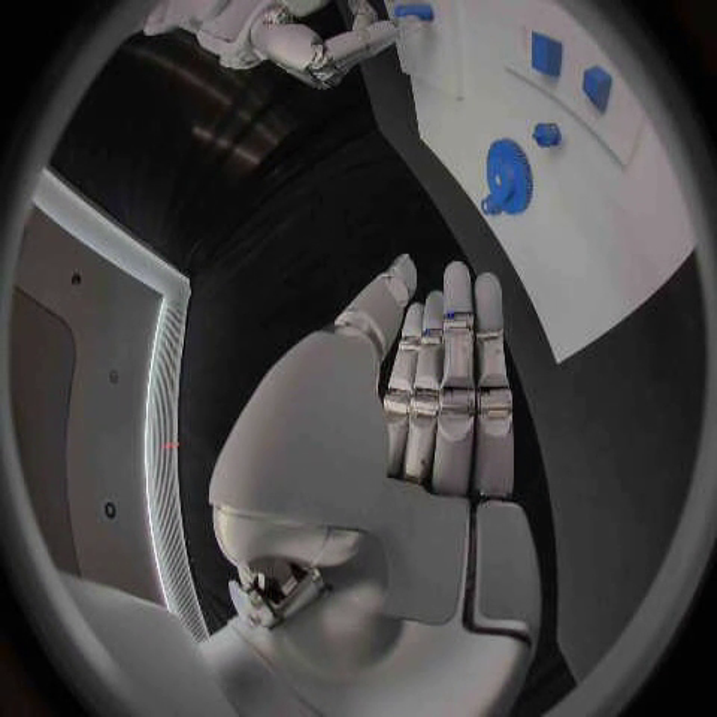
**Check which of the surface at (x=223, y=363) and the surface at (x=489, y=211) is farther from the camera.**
surface at (x=223, y=363)

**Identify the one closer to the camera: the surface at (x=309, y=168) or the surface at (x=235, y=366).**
surface at (x=235, y=366)

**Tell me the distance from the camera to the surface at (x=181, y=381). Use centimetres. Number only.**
110.2

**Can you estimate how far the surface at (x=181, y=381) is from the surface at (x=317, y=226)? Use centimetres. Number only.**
126.8

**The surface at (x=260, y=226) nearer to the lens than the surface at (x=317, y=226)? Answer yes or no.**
No.

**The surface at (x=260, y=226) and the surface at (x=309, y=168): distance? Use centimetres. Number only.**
51.5

